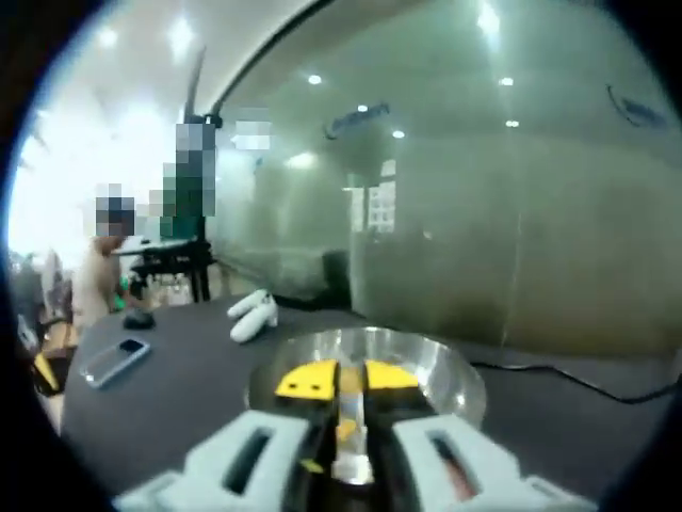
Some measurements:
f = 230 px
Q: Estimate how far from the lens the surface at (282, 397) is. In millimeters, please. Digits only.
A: 71
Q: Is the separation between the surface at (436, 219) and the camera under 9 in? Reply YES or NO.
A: NO
